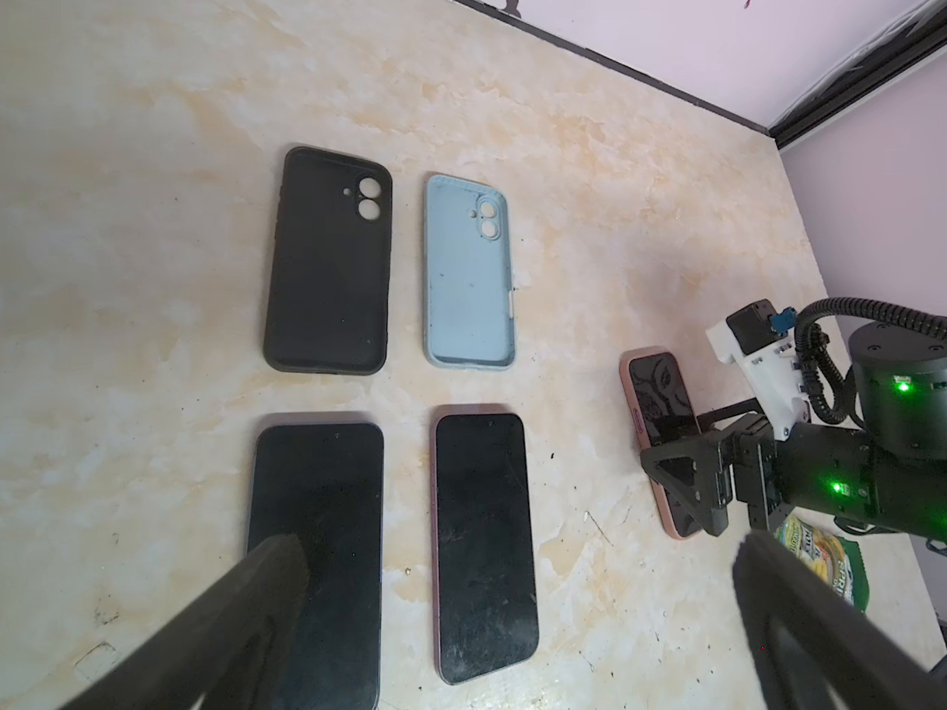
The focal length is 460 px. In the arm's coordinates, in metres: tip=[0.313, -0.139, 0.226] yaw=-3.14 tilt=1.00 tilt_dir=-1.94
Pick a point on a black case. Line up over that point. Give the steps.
Black case: at (328, 296)
Spot straight below the gripper: (329, 544)
Error right in the image ≈ -0.023 m
Error up in the image ≈ 0.138 m
Image right, in the arm's axes = (cos(yaw), sin(yaw)) = (cos(-3.14), sin(-3.14)) = (-1.000, -0.002)
Image up, in the arm's axes = (-sin(yaw), cos(yaw)) = (0.002, -1.000)
Move = error right × image right + error up × image up = -0.023 × (-1.000, -0.002) + 0.138 × (0.002, -1.000) = (0.023, -0.138) m
Goal = tip + move = (0.313, -0.139) + (0.023, -0.138) = (0.336, -0.277) m
Length of the move = √(0.023² + (-0.138)²) = 0.140 m
Lined up already (within 0.02 m)? 0.140 ≥ 0.02, so no
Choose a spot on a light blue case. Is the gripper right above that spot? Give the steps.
Light blue case: at (470, 273)
Spot straight below the gripper: (329, 544)
Error right in the image ≈ 0.080 m
Error up in the image ≈ 0.183 m
Image right, in the arm's axes = (cos(yaw), sin(yaw)) = (cos(-3.14), sin(-3.14)) = (-1.000, -0.002)
Image up, in the arm's axes = (-sin(yaw), cos(yaw)) = (0.002, -1.000)
Move = error right × image right + error up × image up = 0.080 × (-1.000, -0.002) + 0.183 × (0.002, -1.000) = (-0.080, -0.183) m
Goal = tip + move = (0.313, -0.139) + (-0.080, -0.183) = (0.233, -0.322) m
Length of the move = √((-0.080)² + (-0.183)²) = 0.200 m
Lined up (within 0.02 m)? 0.200 ≥ 0.02, so no
